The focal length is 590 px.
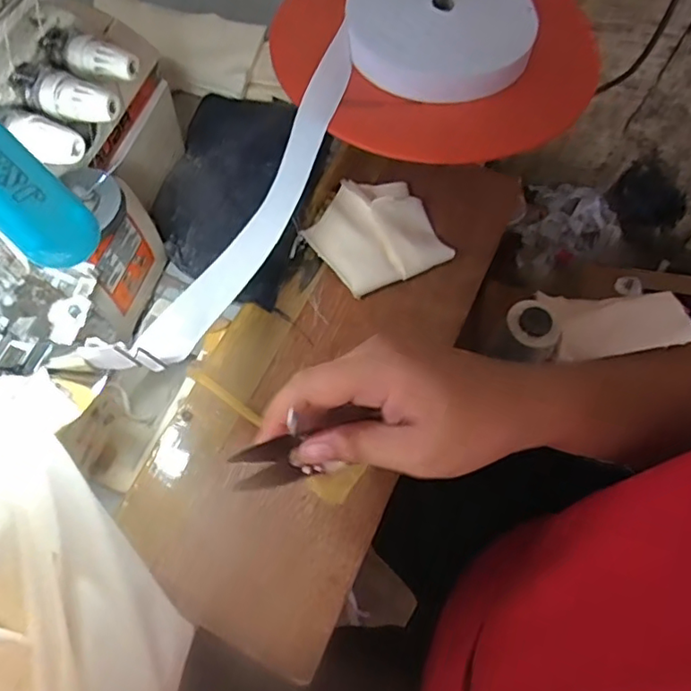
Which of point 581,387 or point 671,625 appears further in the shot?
point 581,387

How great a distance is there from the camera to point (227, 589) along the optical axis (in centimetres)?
36.3

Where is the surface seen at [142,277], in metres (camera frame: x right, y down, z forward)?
(-0.144, -0.049, 0.407)

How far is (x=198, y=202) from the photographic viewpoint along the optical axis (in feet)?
1.427

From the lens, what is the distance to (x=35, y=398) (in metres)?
0.308

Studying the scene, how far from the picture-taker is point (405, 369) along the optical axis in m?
0.293

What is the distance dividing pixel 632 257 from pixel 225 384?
38.21 inches

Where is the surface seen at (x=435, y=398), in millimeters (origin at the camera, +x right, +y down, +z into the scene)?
(43, 25, 295)

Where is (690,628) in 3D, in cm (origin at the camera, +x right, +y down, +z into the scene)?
(13.4, 10.9, 25.0)

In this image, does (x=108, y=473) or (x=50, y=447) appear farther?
(x=108, y=473)

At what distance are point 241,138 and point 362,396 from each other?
0.277 m

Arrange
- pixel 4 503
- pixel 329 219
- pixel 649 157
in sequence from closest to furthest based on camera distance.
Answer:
pixel 4 503
pixel 329 219
pixel 649 157

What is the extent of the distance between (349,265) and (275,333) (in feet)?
0.249

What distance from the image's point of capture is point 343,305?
43.4 cm

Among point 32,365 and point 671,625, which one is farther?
point 32,365

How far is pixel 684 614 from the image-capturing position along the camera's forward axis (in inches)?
10.04

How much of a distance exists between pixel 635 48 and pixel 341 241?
0.747 m

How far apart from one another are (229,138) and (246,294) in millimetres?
145

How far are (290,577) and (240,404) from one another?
112 millimetres

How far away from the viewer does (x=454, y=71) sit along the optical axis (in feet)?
1.268

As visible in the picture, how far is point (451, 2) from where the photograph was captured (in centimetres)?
40.4

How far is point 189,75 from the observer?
0.499 metres

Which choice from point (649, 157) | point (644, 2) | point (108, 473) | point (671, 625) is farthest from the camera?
point (649, 157)
